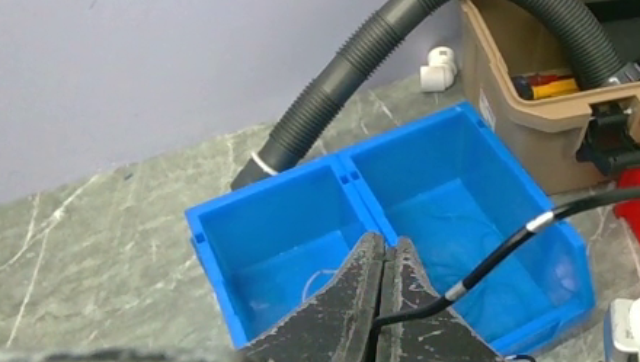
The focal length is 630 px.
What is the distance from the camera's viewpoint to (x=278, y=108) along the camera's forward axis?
81.8cm

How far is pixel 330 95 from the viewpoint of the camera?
0.667 meters

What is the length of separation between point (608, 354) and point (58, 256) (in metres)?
0.588

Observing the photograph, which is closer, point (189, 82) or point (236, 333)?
point (236, 333)

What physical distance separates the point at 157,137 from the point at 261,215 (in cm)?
23.0

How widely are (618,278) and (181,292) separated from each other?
0.457 m

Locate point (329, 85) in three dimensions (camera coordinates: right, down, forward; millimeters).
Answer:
(12, -101, 665)

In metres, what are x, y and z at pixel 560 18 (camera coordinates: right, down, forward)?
(0.251, -0.170, 0.624)

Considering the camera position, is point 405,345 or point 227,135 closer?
point 405,345

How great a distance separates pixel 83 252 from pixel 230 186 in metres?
0.171

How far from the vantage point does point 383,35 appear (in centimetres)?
64.7

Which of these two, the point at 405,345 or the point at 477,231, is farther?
the point at 477,231

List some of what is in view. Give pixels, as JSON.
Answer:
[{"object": "thin black wire", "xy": [557, 212]}]

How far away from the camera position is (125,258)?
71.7 centimetres

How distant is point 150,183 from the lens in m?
0.779

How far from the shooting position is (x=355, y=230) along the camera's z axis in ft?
2.006

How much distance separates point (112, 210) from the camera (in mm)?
763

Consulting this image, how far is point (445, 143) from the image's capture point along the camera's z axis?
0.665 meters
